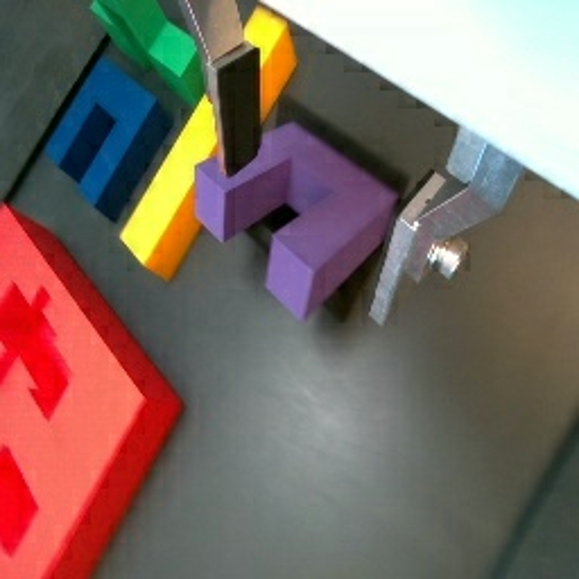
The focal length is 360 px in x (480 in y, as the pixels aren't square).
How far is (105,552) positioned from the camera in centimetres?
29.2

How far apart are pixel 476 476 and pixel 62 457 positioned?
29.1cm

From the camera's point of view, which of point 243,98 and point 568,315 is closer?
point 243,98

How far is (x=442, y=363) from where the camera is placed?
248mm

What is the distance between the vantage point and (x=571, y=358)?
226 mm

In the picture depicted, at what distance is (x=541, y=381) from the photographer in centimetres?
22.8

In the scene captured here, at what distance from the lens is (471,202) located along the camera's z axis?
0.095 metres

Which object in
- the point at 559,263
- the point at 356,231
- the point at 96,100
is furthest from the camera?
the point at 96,100

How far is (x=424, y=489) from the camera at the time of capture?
23.5cm

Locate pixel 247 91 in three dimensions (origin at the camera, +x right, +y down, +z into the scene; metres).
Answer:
(-0.015, -0.064, 0.149)

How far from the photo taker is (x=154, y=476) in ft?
0.965

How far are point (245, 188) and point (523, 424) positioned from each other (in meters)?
0.213

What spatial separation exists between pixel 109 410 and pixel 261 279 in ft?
0.454

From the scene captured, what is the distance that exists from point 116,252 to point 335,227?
0.246 metres

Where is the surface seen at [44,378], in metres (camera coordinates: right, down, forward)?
(-0.210, 0.057, 0.308)

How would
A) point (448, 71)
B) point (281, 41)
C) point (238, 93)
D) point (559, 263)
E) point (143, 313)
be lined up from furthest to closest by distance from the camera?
point (143, 313) → point (281, 41) → point (559, 263) → point (238, 93) → point (448, 71)

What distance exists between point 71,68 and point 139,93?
0.451 feet

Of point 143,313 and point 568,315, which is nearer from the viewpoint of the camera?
point 568,315

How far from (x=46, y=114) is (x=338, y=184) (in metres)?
0.378

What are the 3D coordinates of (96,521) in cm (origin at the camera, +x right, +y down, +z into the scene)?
(-14.1, 13.0, 26.5)

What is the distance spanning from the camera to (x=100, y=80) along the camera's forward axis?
374mm

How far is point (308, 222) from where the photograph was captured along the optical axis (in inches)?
8.39

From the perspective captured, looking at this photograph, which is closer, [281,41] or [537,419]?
[537,419]
